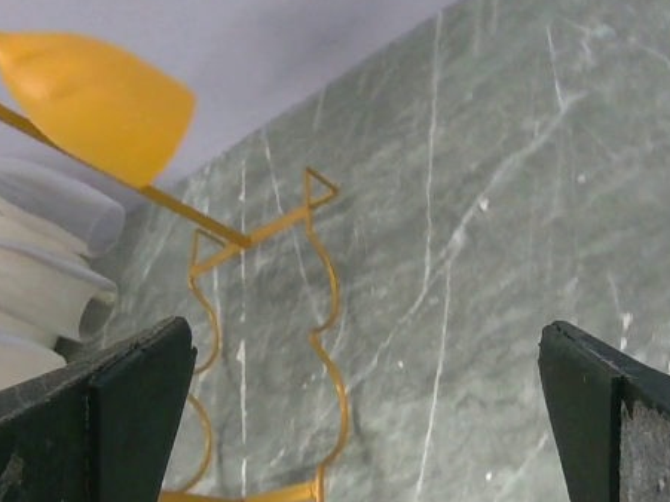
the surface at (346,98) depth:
626 mm.
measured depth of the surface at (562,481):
330 mm.
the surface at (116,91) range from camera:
378 mm.
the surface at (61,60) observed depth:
366 mm.
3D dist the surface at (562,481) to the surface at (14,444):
325 mm.
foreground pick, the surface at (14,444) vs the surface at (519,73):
The surface at (14,444).
